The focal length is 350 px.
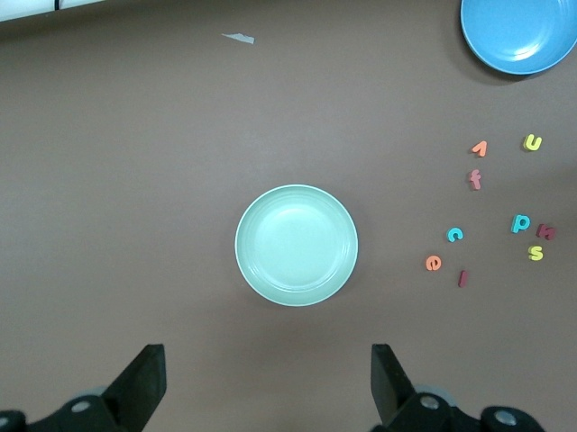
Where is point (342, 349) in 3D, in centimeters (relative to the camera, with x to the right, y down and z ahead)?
(8.7, 22.1, 59.4)

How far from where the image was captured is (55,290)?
58.6 centimetres

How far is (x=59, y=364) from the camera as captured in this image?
0.592 meters

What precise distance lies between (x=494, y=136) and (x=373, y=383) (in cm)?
57.2

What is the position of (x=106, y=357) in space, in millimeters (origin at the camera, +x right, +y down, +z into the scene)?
(-316, 236, 592)

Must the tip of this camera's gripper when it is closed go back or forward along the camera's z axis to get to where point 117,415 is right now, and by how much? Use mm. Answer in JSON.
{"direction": "back", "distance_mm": 54}

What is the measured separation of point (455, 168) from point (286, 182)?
285mm

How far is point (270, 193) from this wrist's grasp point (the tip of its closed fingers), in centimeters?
41.2

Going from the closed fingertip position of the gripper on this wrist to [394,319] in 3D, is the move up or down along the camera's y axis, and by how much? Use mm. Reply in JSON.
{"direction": "down", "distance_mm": 108}

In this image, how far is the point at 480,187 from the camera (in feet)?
1.914

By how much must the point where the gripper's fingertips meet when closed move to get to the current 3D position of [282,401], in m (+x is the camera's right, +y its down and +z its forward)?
(-0.005, 0.251, 0.433)

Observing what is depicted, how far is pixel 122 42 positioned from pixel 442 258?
0.642 m

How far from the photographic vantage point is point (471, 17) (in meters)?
0.563

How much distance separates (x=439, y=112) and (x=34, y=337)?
78.3 cm

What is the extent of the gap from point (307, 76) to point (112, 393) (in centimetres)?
55.2

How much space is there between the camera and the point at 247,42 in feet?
1.870

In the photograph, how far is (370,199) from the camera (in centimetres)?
58.4

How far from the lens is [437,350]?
59.6cm

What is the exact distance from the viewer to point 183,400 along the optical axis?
1.958ft

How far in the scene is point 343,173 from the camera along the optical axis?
0.581 metres

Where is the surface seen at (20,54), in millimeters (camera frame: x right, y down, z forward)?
(-444, -271, 568)

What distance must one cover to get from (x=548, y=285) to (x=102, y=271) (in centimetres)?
76.0
